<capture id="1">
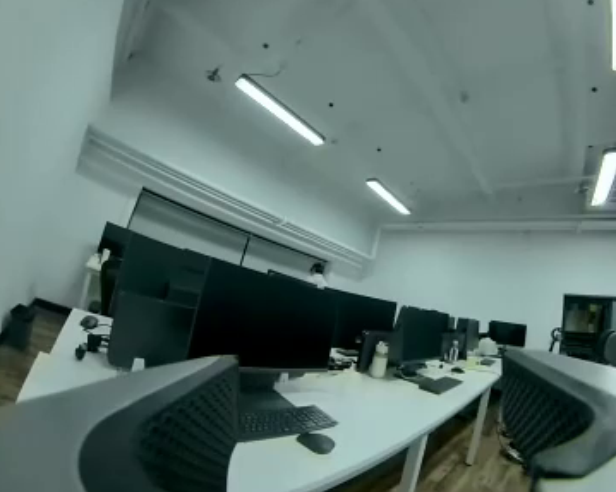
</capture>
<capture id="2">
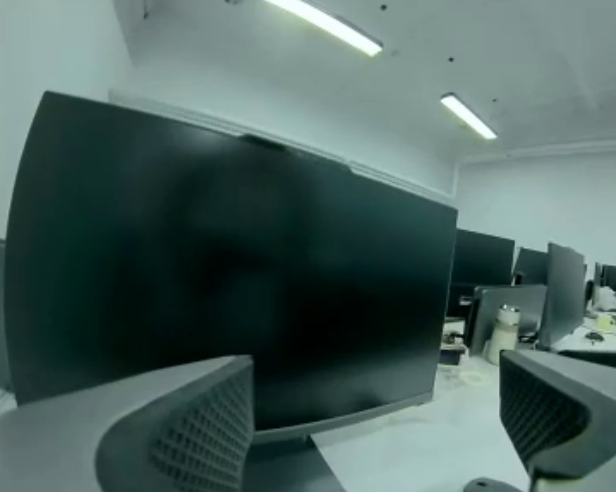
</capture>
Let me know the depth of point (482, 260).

around 0.93 meters

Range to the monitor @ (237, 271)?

around 0.26 meters

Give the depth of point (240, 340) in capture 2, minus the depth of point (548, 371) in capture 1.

0.21 meters

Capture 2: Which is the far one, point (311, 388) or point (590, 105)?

point (590, 105)

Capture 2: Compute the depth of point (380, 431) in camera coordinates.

around 0.44 meters

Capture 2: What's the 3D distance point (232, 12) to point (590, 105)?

around 4.75 meters

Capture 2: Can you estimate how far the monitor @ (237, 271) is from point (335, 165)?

around 0.15 meters

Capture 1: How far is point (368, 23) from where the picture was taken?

around 1.87 meters

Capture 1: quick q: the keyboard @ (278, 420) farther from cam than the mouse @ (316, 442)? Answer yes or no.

yes

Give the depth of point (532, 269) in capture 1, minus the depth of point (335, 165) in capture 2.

2.86 meters

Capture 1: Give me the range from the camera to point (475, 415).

around 2.37 meters

